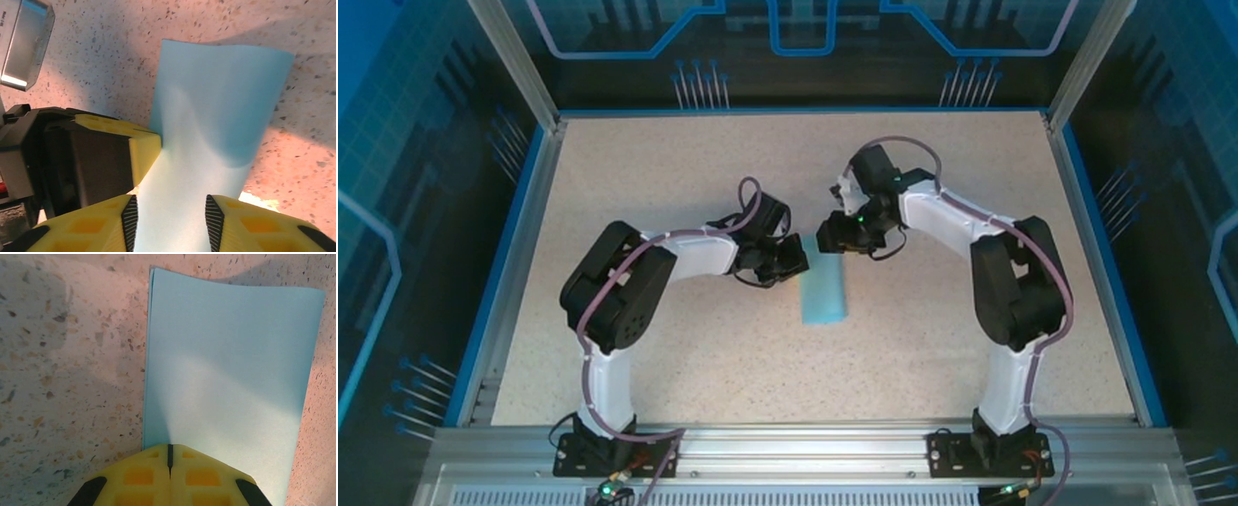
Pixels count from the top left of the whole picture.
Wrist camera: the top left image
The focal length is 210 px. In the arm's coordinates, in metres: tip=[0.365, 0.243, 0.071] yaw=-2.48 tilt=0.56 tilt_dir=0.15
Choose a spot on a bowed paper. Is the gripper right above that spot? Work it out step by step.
Bowed paper: pixel (220, 100)
Spot straight below the gripper: (211, 162)
Error right in the picture ~ 0.005 m
Error up in the picture ~ 0.043 m
Picture right, in the arm's axes = (cos(yaw), sin(yaw)) = (cos(-2.48), sin(-2.48)) = (-0.789, -0.614)
Picture up, in the arm's axes = (-sin(yaw), cos(yaw)) = (0.614, -0.789)
Move = error right * picture right + error up * picture up = 0.005 * (-0.789, -0.614) + 0.043 * (0.614, -0.789) = (0.022, -0.037) m
New position = tip + move = (0.365, 0.243) + (0.022, -0.037) = (0.387, 0.206) m
Distance to move = sqrt(0.022**2 + (-0.037)**2) = 0.043 m
Lined up (within 0.02 m)? 0.043 >= 0.02, so no
